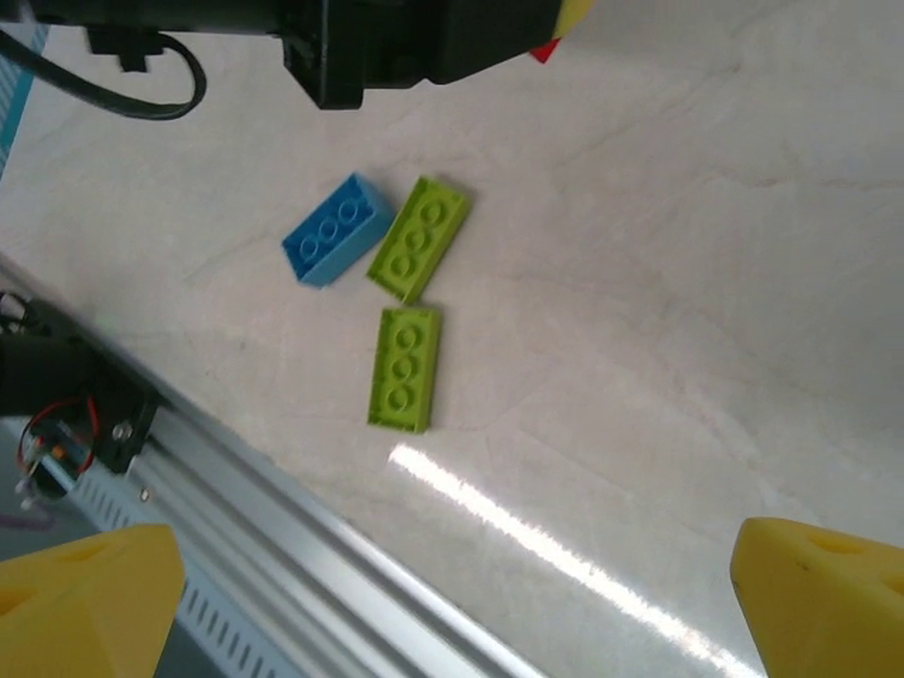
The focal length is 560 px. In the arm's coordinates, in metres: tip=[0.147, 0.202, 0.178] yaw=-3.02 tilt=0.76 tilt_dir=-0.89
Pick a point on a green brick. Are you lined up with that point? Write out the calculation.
Green brick: pixel (425, 226)
Where the gripper would land if it went straight down: (627, 476)
Offset right in the image ≈ -0.093 m
Offset up in the image ≈ 0.127 m
Image right, in the arm's axes = (cos(yaw), sin(yaw)) = (cos(-3.02), sin(-3.02)) = (-0.993, -0.121)
Image up, in the arm's axes = (-sin(yaw), cos(yaw)) = (0.121, -0.993)
Move = offset right * image right + offset up * image up = -0.093 * (-0.993, -0.121) + 0.127 * (0.121, -0.993) = (0.108, -0.115) m
Goal = tip + move = (0.147, 0.202) + (0.108, -0.115) = (0.255, 0.087) m
Length of the move = sqrt(0.108^2 + (-0.115)^2) = 0.158 m
Lined up (within 0.02 m)? 0.158 >= 0.02, so no
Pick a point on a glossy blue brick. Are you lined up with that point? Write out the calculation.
Glossy blue brick: pixel (353, 219)
Where the gripper would land if it went straight down: (627, 476)
Offset right in the image ≈ -0.132 m
Offset up in the image ≈ 0.135 m
Image right, in the arm's axes = (cos(yaw), sin(yaw)) = (cos(-3.02), sin(-3.02)) = (-0.993, -0.121)
Image up, in the arm's axes = (-sin(yaw), cos(yaw)) = (0.121, -0.993)
Move = offset right * image right + offset up * image up = -0.132 * (-0.993, -0.121) + 0.135 * (0.121, -0.993) = (0.147, -0.118) m
Goal = tip + move = (0.147, 0.202) + (0.147, -0.118) = (0.294, 0.084) m
Length of the move = sqrt(0.147^2 + (-0.118)^2) = 0.189 m
Lined up (within 0.02 m)? 0.189 >= 0.02, so no
